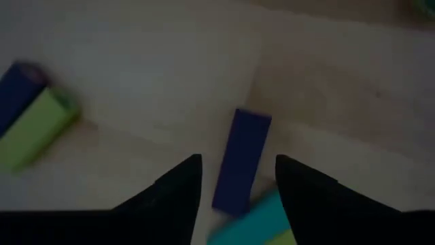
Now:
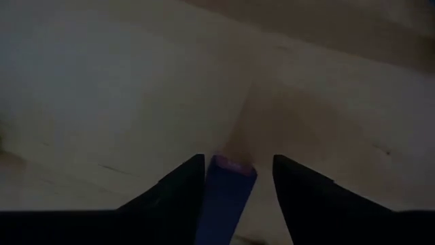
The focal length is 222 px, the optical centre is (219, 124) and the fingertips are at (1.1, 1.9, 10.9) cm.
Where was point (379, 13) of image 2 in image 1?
out of view
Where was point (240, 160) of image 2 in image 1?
[258, 109]
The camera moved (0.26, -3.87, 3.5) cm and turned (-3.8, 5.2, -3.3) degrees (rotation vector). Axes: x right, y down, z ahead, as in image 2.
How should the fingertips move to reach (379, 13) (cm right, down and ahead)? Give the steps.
Same point in image 1: out of view, so can't triangulate
Depth ≈ 10.1 cm
Right of the camera = (x - centre x) * depth / focal length = (379 - 219) * 10.1 / 222 = 7.3 cm
Down from the camera = (y - centre y) * depth / focal length = (13 - 124) * 10.1 / 222 = -5.0 cm
From the fingertips = (right, down, depth) - fingertips = (7.3, -5.0, 10.1) - (1.1, 1.9, 10.9) = (6.2, -6.9, -0.8) cm
Is that point where the fingertips would close? no
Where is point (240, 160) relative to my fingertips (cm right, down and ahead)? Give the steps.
Same point in image 1: (258, 109)
Lens distortion: small
Corrected for the turn = (258, 109) rotated by (3.8, -5.2, 3.3) degrees = (239, 96)
Disparity in y = 96 - 160 = -64 px
Pixels from centre = 96 - 124 = -28 px
Depth = (focal length * move down - pixels from centre * move ahead) / disparity = (222 * (-3.87) - (-28) * 3.5) / (-64) = (-859.14 - (-98)) / (-64) = -761.14 / (-64) = 11.9 cm
Right of the camera = (x - centre x) * depth / focal length = (240 - 219) * 11.9 / 222 = 1.1 cm
Down from the camera = (y - centre y) * depth / focal length = (160 - 124) * 11.9 / 222 = 1.9 cm
From the fingertips = (right, down, depth) - fingertips = (1.1, 1.9, 11.9) - (1.1, 1.9, 10.9) = (0.0, 0.0, 1.0) cm
Is that point where the fingertips would close? maybe
